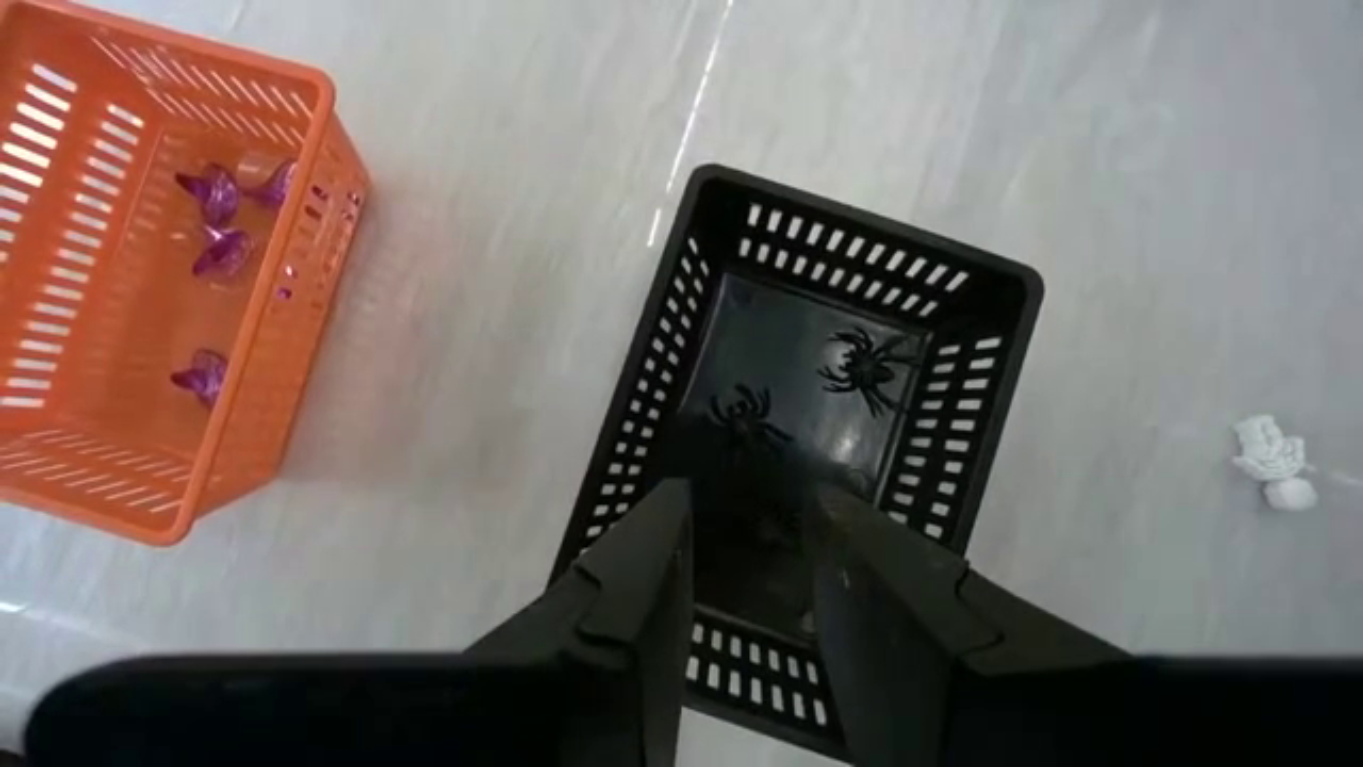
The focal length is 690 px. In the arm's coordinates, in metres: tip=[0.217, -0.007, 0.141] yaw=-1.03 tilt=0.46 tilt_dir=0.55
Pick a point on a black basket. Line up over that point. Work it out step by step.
Black basket: pixel (835, 331)
Where the gripper would land: (720, 487)
Offset right in the picture: about 0.043 m
Offset up in the picture: about 0.057 m
Picture right, in the arm's axes = (cos(yaw), sin(yaw)) = (cos(-1.03), sin(-1.03)) = (0.515, -0.857)
Picture up, in the arm's axes = (-sin(yaw), cos(yaw)) = (0.857, 0.515)
Move = offset right * picture right + offset up * picture up = 0.043 * (0.515, -0.857) + 0.057 * (0.857, 0.515) = (0.071, -0.007) m
Goal = tip + move = (0.217, -0.007) + (0.071, -0.007) = (0.288, -0.014) m
Length of the move = sqrt(0.071^2 + (-0.007)^2) = 0.071 m
Lined up already (within 0.02 m)? 0.071 >= 0.02, so no
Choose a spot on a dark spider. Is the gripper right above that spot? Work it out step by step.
Dark spider: pixel (863, 373)
Where the gripper would land: (720, 487)
Offset right in the picture: about 0.053 m
Offset up in the picture: about 0.042 m
Picture right, in the arm's axes = (cos(yaw), sin(yaw)) = (cos(-1.03), sin(-1.03)) = (0.515, -0.857)
Picture up, in the arm's axes = (-sin(yaw), cos(yaw)) = (0.857, 0.515)
Move = offset right * picture right + offset up * picture up = 0.053 * (0.515, -0.857) + 0.042 * (0.857, 0.515) = (0.063, -0.024) m
Goal = tip + move = (0.217, -0.007) + (0.063, -0.024) = (0.280, -0.031) m
Length of the move = sqrt(0.063^2 + (-0.024)^2) = 0.067 m
Lined up (within 0.02 m)? 0.067 >= 0.02, so no
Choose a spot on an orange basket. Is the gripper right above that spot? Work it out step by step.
Orange basket: pixel (139, 103)
Where the gripper would land: (720, 487)
Offset right in the picture: about -0.217 m
Offset up in the picture: about 0.144 m
Picture right, in the arm's axes = (cos(yaw), sin(yaw)) = (cos(-1.03), sin(-1.03)) = (0.515, -0.857)
Picture up, in the arm's axes = (-sin(yaw), cos(yaw)) = (0.857, 0.515)
Move = offset right * picture right + offset up * picture up = -0.217 * (0.515, -0.857) + 0.144 * (0.857, 0.515) = (0.012, 0.260) m
Goal = tip + move = (0.217, -0.007) + (0.012, 0.260) = (0.229, 0.253) m
Length of the move = sqrt(0.012^2 + 0.260^2) = 0.260 m
Lined up (within 0.02 m)? 0.260 >= 0.02, so no
